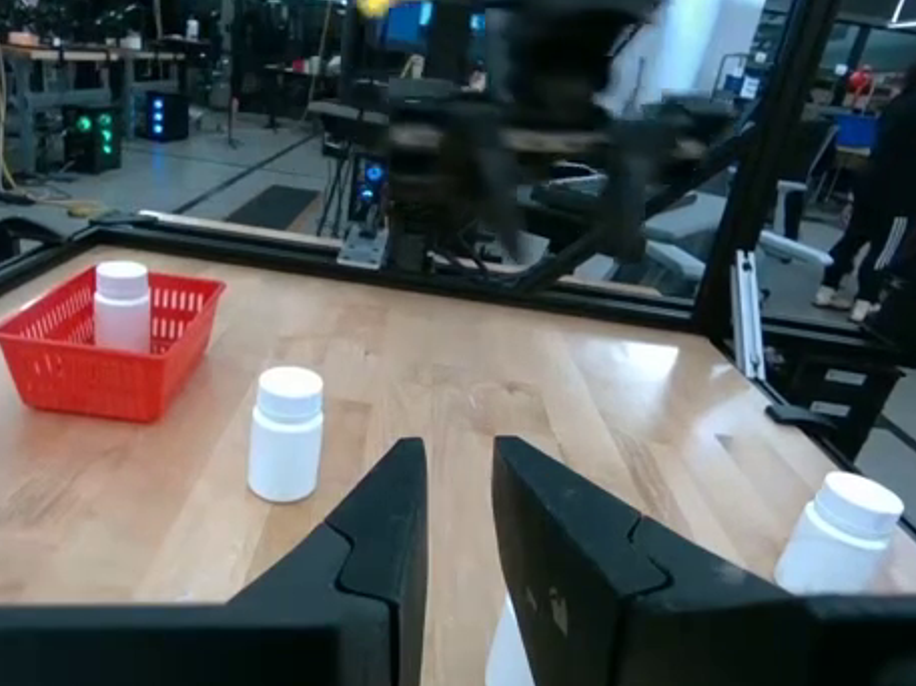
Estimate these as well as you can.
If the bottle located at <283, 458> tows the white cap located at <858, 506> behind it, which way is the pair heading in the image, left or right?
Answer:
left
Suppose a robot must pull the white cap located at <858, 506>, not push it, so it lines up with the image centre. Which side of the white cap located at <858, 506> should the gripper hold, left or right?
Answer:
left
To shove the bottle located at <283, 458> toward the middle of the image, which side of it do you press on, right or left?
Answer:
left
If you were moving the basket located at <79, 378> instead, would you move it left or right, as the camera sees it, to put it dead centre?
Answer:
right
